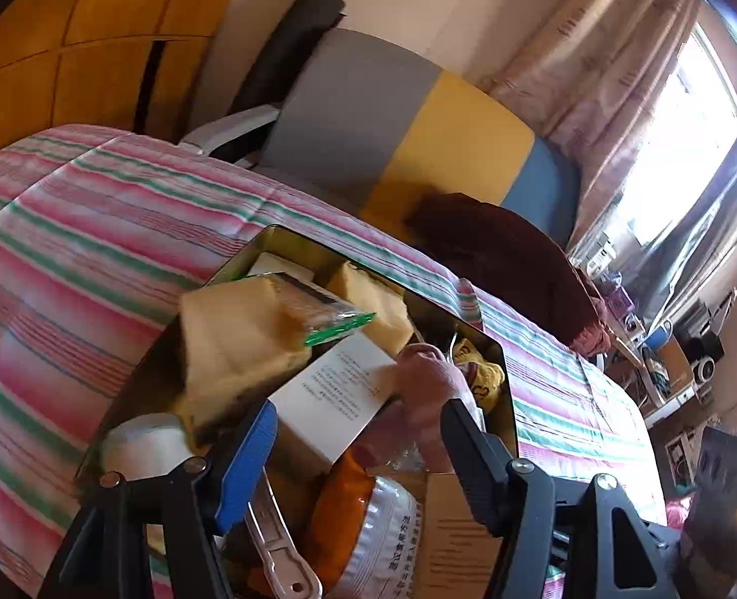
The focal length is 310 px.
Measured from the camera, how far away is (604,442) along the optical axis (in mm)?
434

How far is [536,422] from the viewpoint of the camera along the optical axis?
0.353m

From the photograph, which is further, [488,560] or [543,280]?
[543,280]

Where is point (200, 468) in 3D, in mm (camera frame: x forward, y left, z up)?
(67, 46, -45)

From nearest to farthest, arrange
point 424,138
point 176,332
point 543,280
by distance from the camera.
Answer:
point 176,332 → point 543,280 → point 424,138

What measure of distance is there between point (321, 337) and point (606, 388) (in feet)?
2.549

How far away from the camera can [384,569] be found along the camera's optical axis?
0.109 m

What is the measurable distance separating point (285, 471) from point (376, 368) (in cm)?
8.9

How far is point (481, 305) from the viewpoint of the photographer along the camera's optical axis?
48.6cm

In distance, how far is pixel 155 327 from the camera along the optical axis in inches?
8.11

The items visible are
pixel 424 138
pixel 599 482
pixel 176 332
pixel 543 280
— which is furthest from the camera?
pixel 424 138

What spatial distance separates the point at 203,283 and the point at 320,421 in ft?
0.592

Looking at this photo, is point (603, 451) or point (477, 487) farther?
point (603, 451)

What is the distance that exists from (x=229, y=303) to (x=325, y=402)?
0.084 m

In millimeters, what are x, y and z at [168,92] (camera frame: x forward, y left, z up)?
(755, 700, 760)

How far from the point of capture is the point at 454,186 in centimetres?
91.1

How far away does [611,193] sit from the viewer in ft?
2.708

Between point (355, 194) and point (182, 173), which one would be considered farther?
point (355, 194)

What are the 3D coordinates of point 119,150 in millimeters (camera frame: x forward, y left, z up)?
(330, 385, 243)

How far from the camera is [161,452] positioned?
0.373 feet

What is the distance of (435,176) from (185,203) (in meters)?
0.766

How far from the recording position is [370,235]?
45.3cm

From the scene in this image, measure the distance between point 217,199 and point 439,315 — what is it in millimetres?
305
